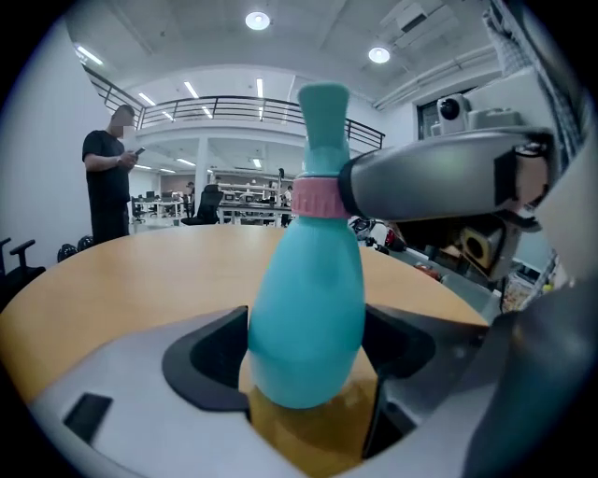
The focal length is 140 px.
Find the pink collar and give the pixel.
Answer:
(317, 197)

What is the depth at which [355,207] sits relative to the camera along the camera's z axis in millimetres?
55
